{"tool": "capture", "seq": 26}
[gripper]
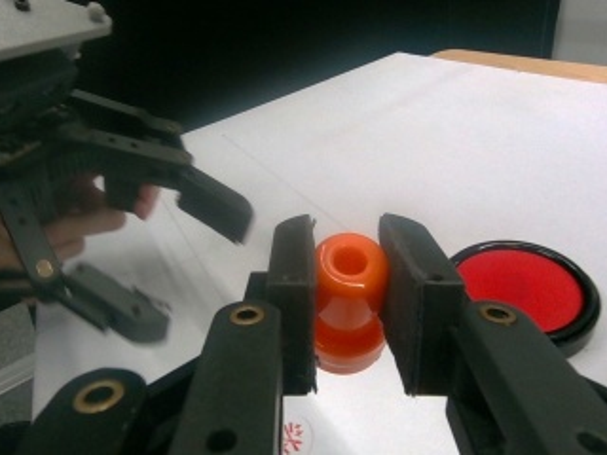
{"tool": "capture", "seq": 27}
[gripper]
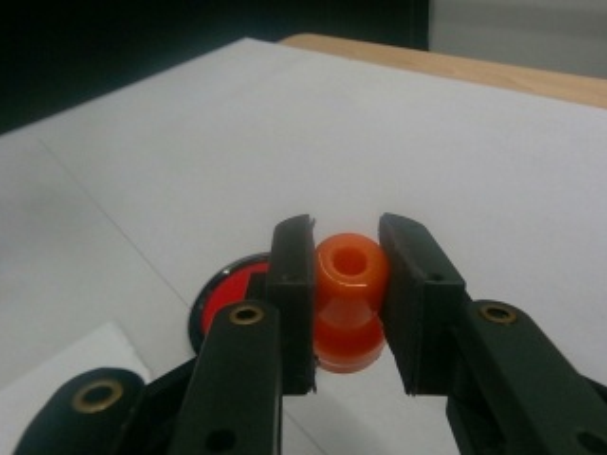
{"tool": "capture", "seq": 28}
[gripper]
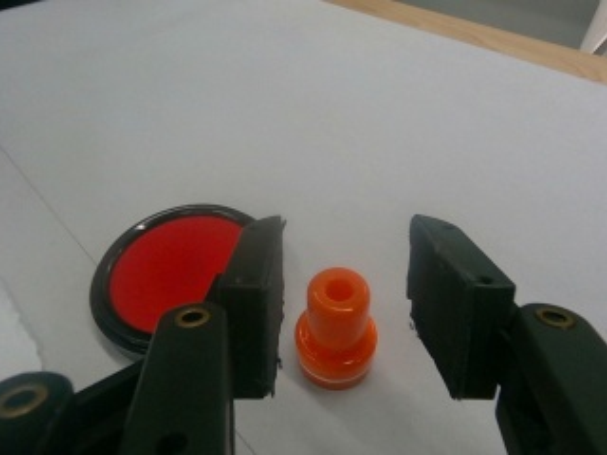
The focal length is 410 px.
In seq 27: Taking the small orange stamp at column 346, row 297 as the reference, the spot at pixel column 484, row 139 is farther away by 19.1 cm.
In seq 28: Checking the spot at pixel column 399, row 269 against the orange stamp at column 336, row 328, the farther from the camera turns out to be the spot at pixel column 399, row 269.
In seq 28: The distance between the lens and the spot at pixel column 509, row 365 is 7.0 cm.
